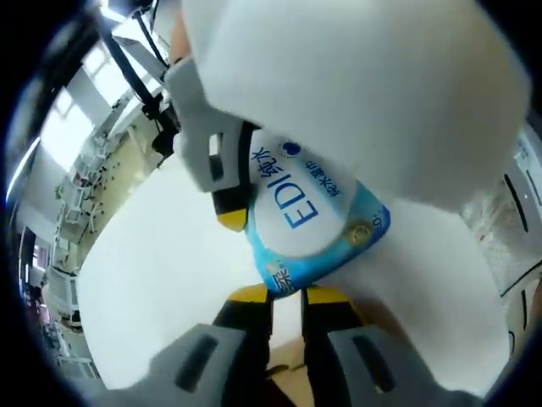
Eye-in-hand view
What is the distance between the camera and the spot at column 339, row 283?
=> Approximately 19.1 cm.
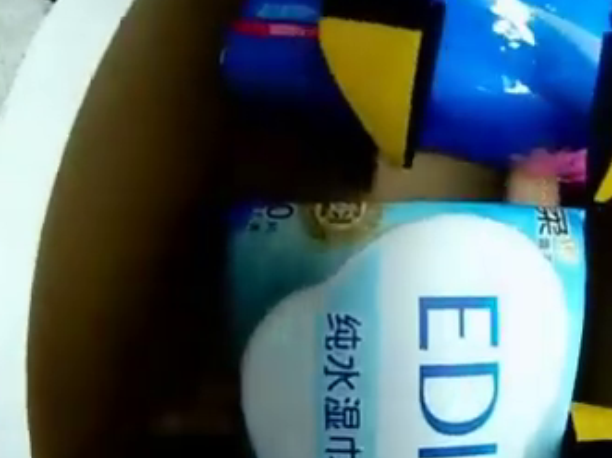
What is the distance between the camera and the spot at column 124, row 250?
=> Approximately 8.9 cm.
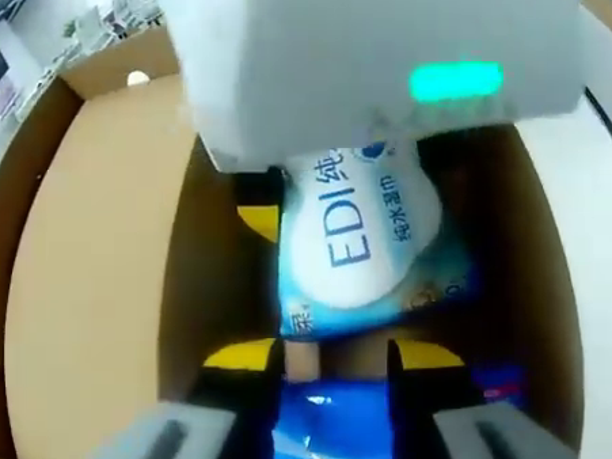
What is the distance between the camera and the spot at column 324, row 281?
=> Approximately 12.1 cm.
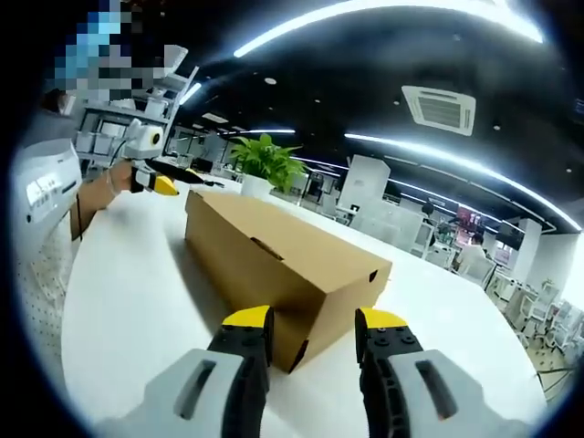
What is the distance between the camera and the spot at column 314, row 361?
=> Approximately 14.3 cm.
